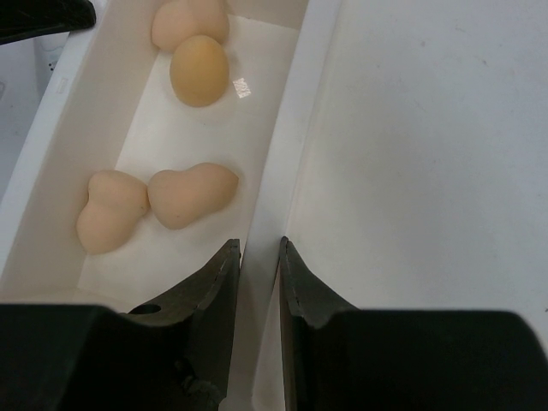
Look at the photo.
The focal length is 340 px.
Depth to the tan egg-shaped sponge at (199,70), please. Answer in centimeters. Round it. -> It's 22 cm away.
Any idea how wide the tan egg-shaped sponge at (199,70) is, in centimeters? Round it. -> Looks like 4 cm.
